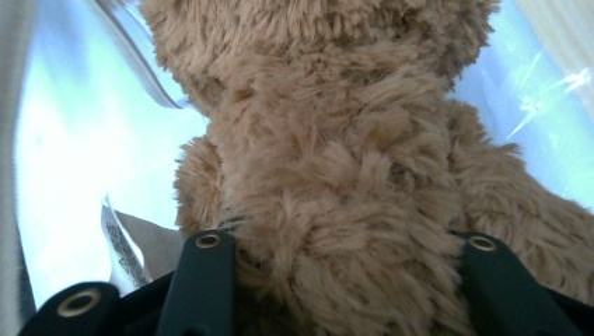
For pixel 331,280 and pixel 88,242, whose distance to the camera is larger? Answer in a sentence. Answer: Pixel 88,242, it's more distant.
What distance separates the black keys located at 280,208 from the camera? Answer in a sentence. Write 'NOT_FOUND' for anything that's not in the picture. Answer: NOT_FOUND
In terms of distance from the camera, does pixel 336,102 exceed pixel 25,69? Answer: no
Do you see a brown plush bear anywhere? Answer: yes
